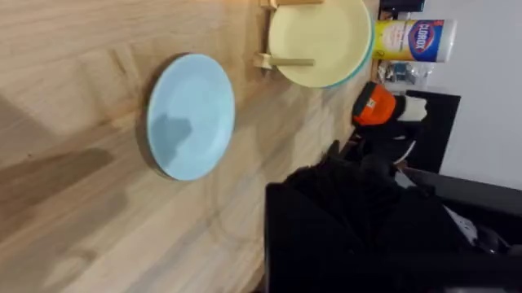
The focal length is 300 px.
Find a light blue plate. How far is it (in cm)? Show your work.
Location: (191, 114)
Opposite edges: (190, 54), (190, 179)
Apparent size = 179 - 54 = 125 px
Physical size ~ 11.2 cm
Distance from the camera = focal length * physical size / apparent size = 300 * 11.2 / 125 = 26.9 cm
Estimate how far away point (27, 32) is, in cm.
15.5
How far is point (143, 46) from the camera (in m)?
0.218
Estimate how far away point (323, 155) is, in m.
0.697
